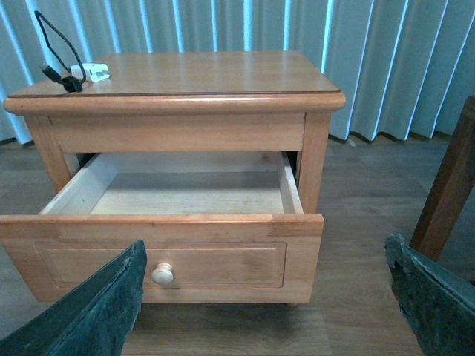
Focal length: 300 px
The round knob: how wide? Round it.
about 2cm
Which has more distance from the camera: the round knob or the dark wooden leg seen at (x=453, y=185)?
the dark wooden leg
